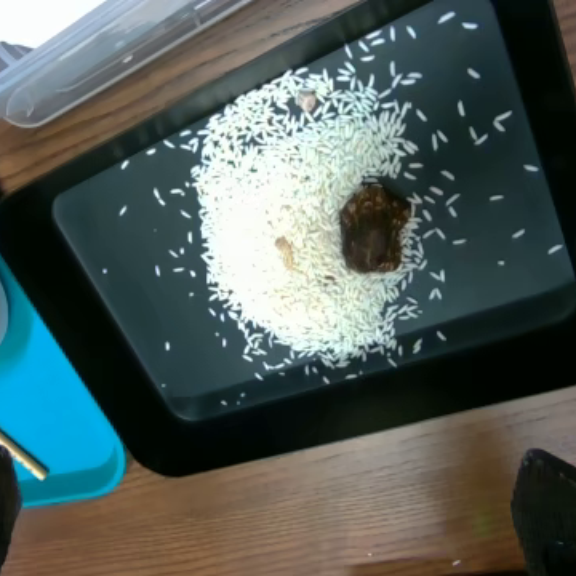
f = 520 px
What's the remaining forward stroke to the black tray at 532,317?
Something like 16.5 cm.
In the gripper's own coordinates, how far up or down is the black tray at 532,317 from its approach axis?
Move 5.4 cm down.
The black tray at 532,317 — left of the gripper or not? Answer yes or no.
no
